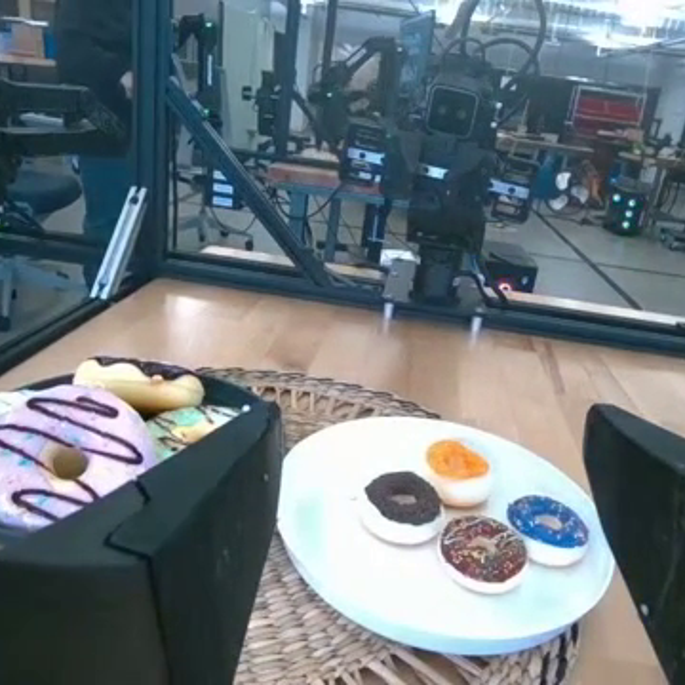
**Question:** To help someone find the pink-striped donut seen at (75,427), should I tell them to look right of the chocolate donut seen at (480,548) in the image?
**Answer:** No

**Question:** After a left-right flip of the image, is the orange mini donut seen at (455,465) to the left or right of the pink-striped donut seen at (75,427)?
**Answer:** Left

**Question:** If fog creeps into the image from the top edge, which of the chocolate donut seen at (480,548) or the pink-striped donut seen at (75,427) is swallowed first?
**Answer:** The pink-striped donut

